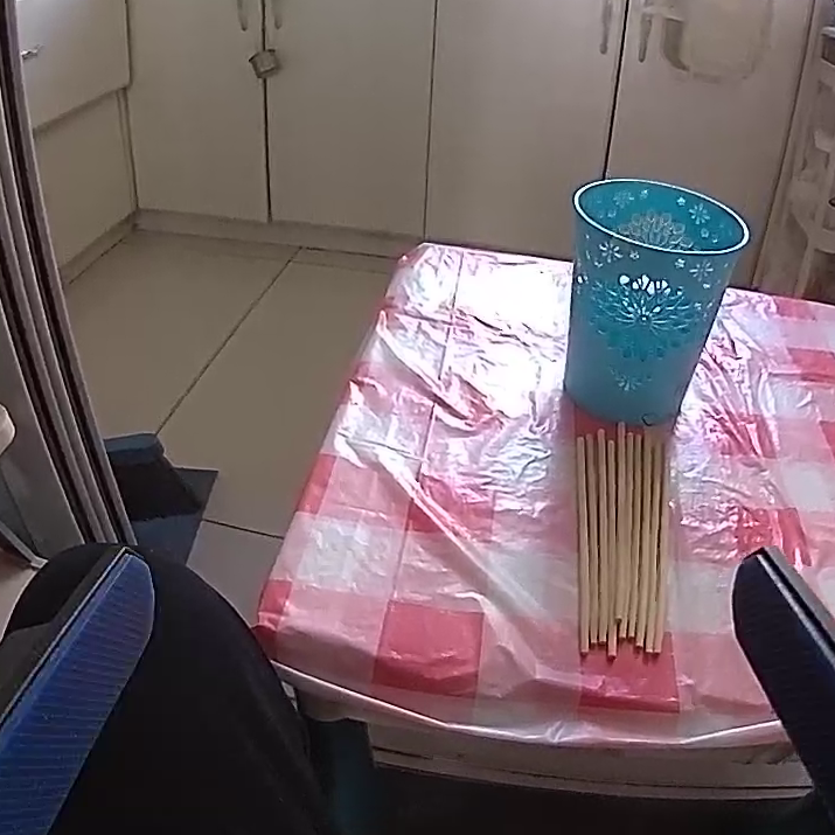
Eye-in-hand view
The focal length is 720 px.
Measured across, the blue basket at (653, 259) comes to 0.106 m.
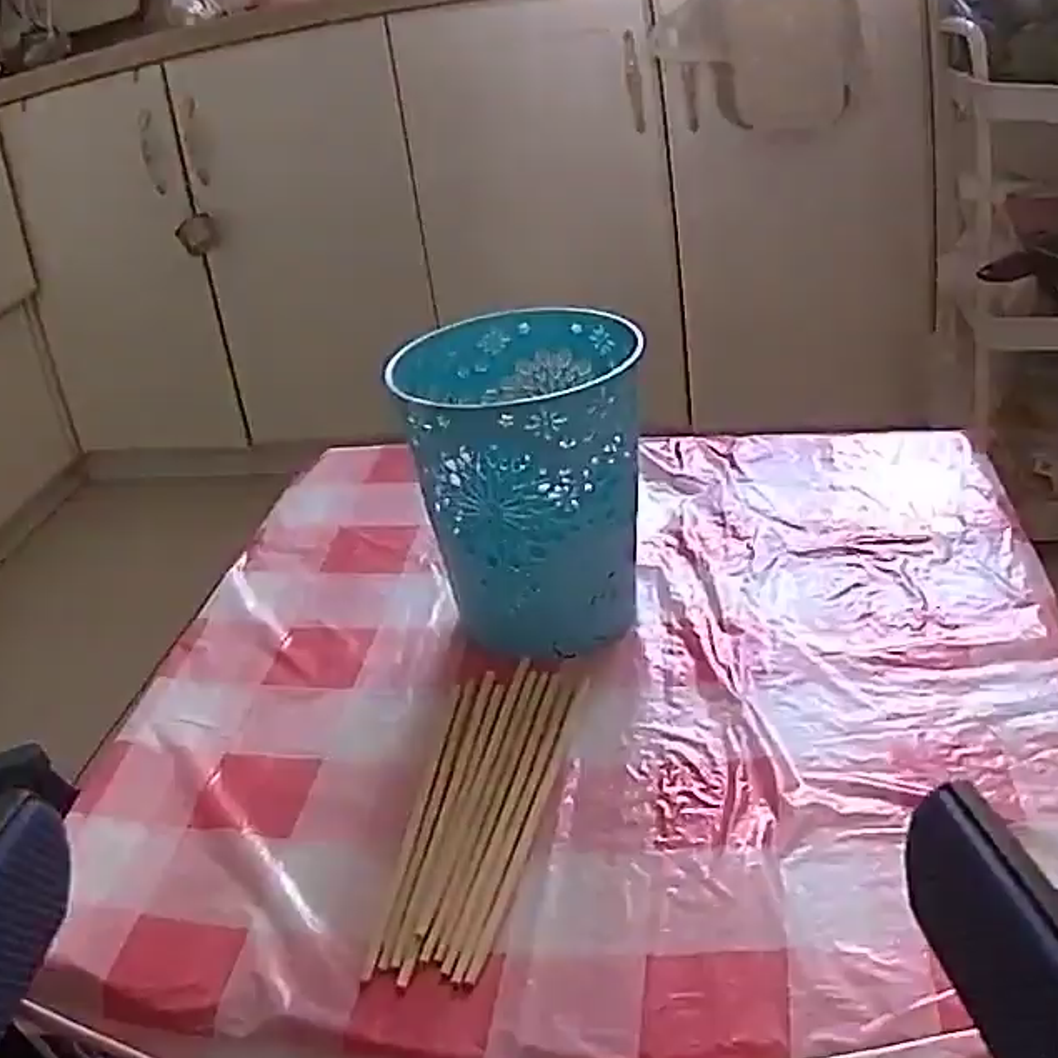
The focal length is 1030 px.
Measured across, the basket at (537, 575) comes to 0.108 m.
